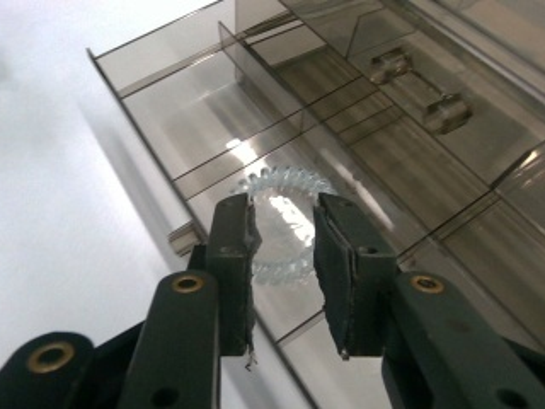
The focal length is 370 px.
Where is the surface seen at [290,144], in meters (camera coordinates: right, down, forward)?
(0.010, -0.035, 0.217)

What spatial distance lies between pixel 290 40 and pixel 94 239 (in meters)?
0.16

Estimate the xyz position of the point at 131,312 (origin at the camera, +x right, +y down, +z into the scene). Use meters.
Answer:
(-0.064, 0.049, 0.164)

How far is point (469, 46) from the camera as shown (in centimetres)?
10.7

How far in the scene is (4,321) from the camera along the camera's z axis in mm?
159

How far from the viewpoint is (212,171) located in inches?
8.09

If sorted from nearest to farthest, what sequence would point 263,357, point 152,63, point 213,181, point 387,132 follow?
point 263,357, point 152,63, point 213,181, point 387,132

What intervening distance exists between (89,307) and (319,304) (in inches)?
4.15

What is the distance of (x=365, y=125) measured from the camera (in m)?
0.22

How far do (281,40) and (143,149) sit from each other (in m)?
0.11

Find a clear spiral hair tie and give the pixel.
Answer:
[283,181]

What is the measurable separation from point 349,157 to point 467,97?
0.226ft

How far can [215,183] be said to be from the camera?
0.663ft

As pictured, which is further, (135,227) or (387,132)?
(387,132)

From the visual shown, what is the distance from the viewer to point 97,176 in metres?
0.20

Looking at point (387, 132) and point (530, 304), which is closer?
point (530, 304)

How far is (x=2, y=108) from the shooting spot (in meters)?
0.22

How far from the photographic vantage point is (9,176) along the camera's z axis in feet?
0.64
